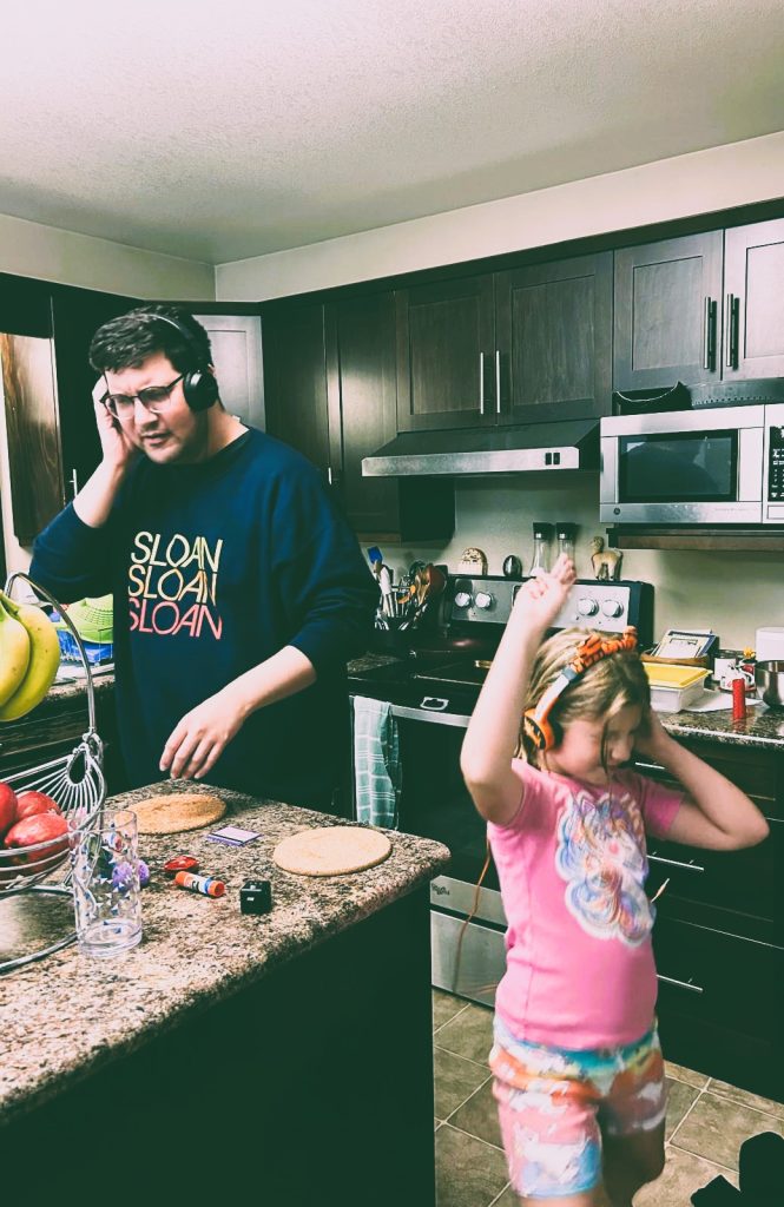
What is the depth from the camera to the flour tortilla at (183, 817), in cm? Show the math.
Edges: (136, 820), (226, 805)
Physical size across the view ≈ 15.3 cm
Size in the image = √((226 − 136)² + (820 − 805)²) = 91 px
Focal length ≈ 910 px
Depth = focal length × physical size ÷ size in the image = 910 × 15.3 ÷ 91 = 153.0 cm
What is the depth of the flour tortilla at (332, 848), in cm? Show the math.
Edges: (272, 857), (392, 846)
Physical size across the view ≈ 17.7 cm
Size in the image = √((392 − 272)² + (857 − 846)²) = 121 px
Depth = focal length × physical size ÷ size in the image = 910 × 17.7 ÷ 121 = 133.1 cm
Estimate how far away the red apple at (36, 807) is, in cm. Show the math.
Edges: (16, 814), (59, 808)
Physical size across the view ≈ 5.2 cm
Size in the image = √((59 − 16)² + (814 − 808)²) = 43 px
Depth = focal length × physical size ÷ size in the image = 910 × 5.2 ÷ 43 = 110.0 cm
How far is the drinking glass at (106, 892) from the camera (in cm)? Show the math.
Edges: (101, 813), (111, 956)
Physical size across the view ≈ 17.3 cm
Size in the image = √((111 − 101)² + (956 − 813)²) = 143 px
Depth = focal length × physical size ÷ size in the image = 910 × 17.3 ÷ 143 = 110.1 cm
